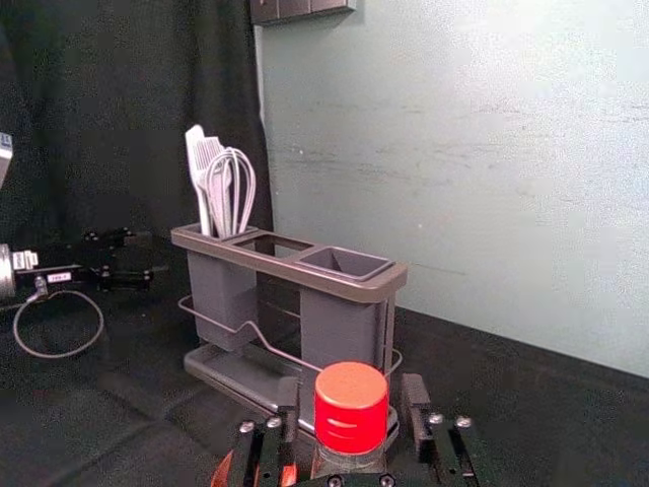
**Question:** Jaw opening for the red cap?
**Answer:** 2.8 centimetres

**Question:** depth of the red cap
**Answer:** 14.3 centimetres

